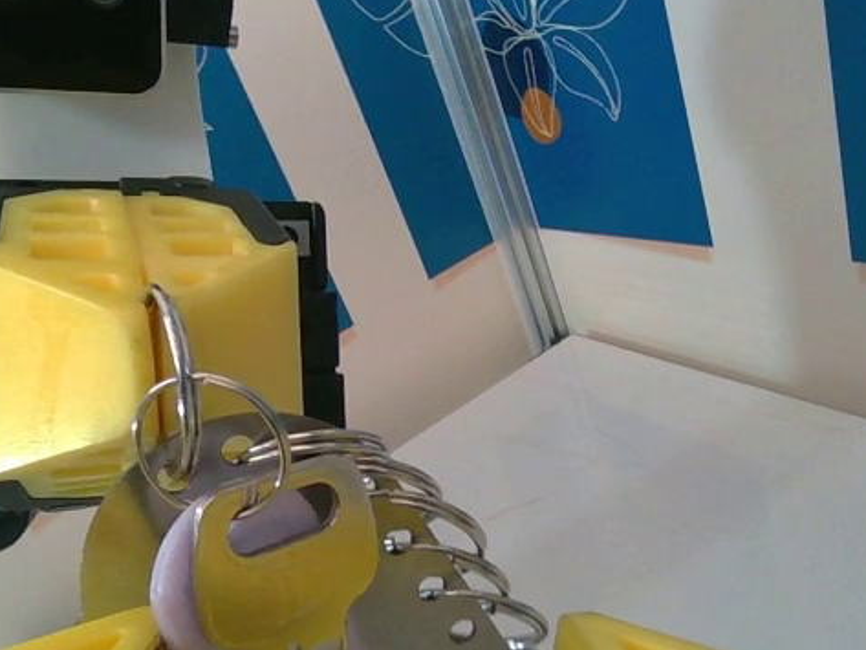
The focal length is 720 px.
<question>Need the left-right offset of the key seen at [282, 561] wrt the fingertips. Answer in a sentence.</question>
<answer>The left-right offset of the key seen at [282, 561] with respect to the end effector is 1.1 centimeters to the left.</answer>
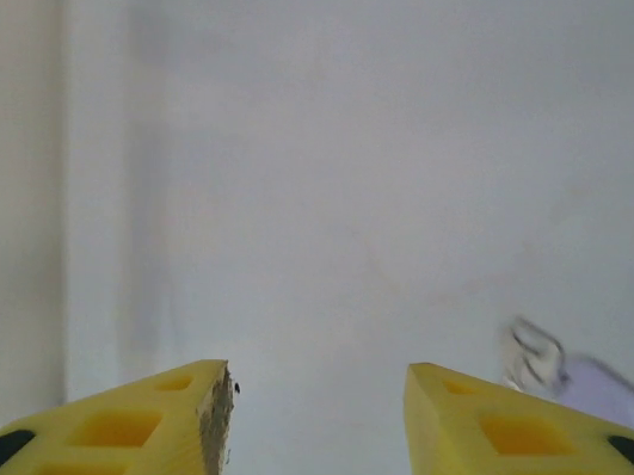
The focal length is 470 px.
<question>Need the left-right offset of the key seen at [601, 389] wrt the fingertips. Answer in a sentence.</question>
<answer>The left-right offset of the key seen at [601, 389] with respect to the end effector is 10.3 centimeters to the right.</answer>
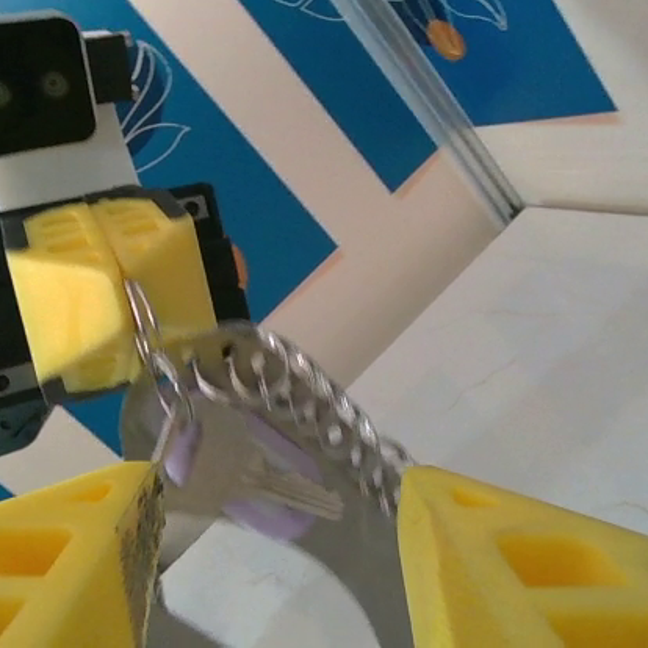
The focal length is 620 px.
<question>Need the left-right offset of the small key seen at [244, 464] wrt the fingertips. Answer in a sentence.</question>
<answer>The left-right offset of the small key seen at [244, 464] with respect to the end effector is 0.8 centimeters to the left.</answer>
